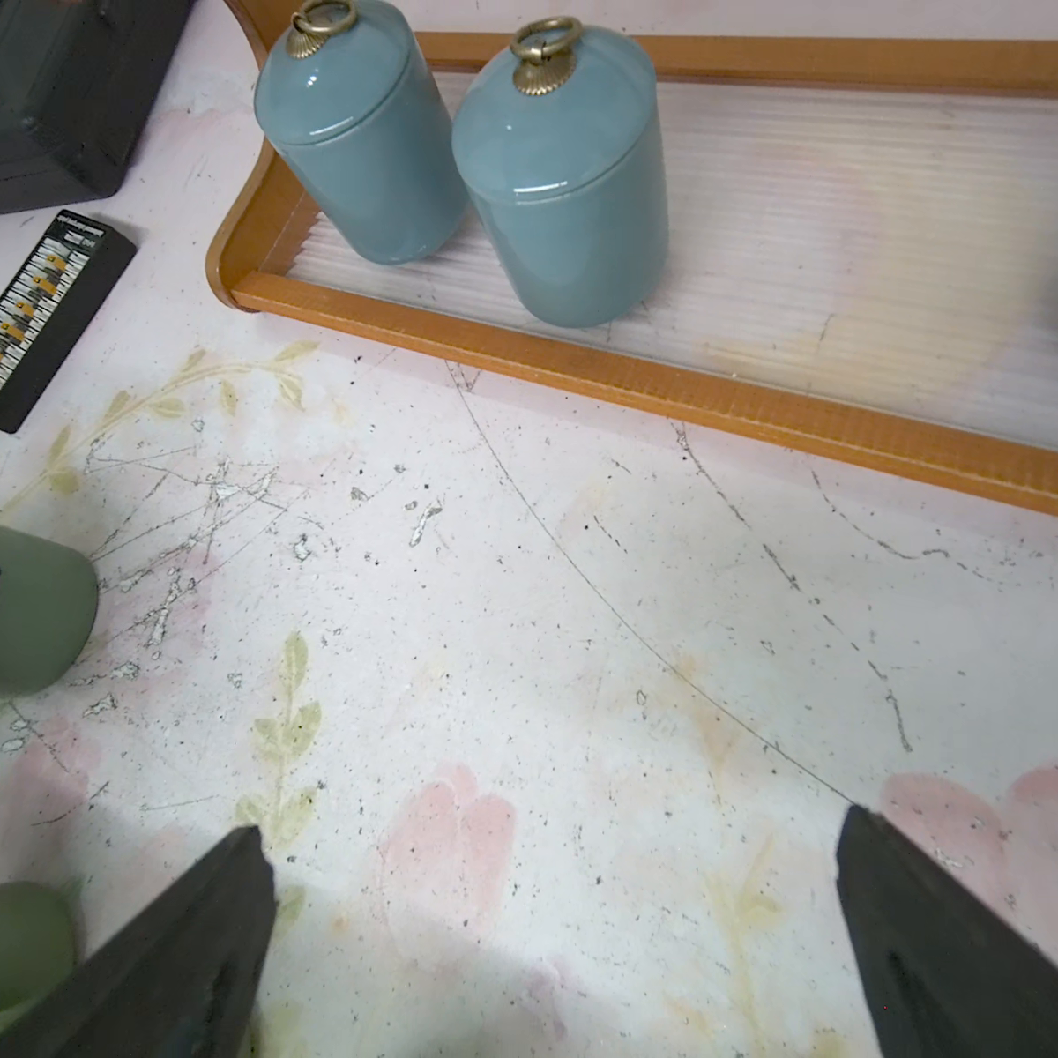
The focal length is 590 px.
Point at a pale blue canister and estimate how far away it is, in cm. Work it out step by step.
Pixel: (349, 108)
Edge pixels: (287, 163), (439, 94)
Size in pixels = sqrt((439 - 287)^2 + (163 - 94)^2) = 167 px
Real size: about 7.2 cm
Distance from the camera = focal length * real size / size in pixels = 590 * 7.2 / 167 = 25.4 cm
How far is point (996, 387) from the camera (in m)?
0.23
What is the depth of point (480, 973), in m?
0.22
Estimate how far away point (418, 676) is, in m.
0.26
